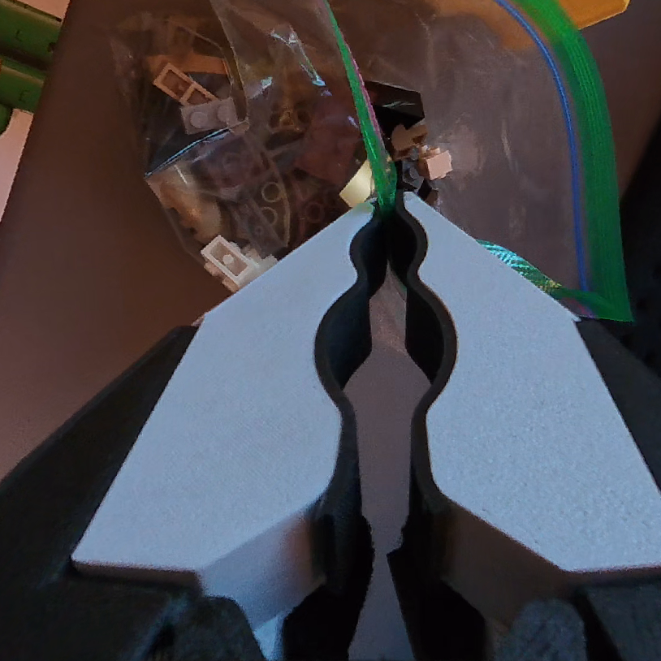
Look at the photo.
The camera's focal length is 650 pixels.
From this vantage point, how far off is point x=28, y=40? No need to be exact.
Relative to the camera, point x=28, y=40 sits at a depth of 0.20 meters.
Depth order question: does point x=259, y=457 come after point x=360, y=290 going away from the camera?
No.
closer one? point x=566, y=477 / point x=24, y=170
Of the two, point x=566, y=477 and point x=24, y=170, the one nearest the camera is point x=566, y=477.
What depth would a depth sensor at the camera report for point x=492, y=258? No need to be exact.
Point x=492, y=258 is at a depth of 0.11 meters.
